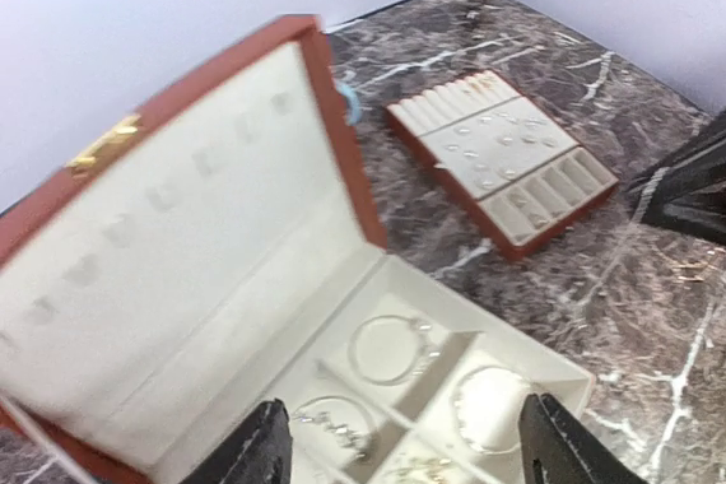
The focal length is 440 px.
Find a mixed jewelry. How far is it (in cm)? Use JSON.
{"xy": [426, 353], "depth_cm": 31.1}
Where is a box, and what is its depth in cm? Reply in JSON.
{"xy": [199, 270], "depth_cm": 20.3}
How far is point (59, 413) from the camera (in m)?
0.147
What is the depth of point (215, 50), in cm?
51.8
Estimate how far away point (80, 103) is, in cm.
41.4
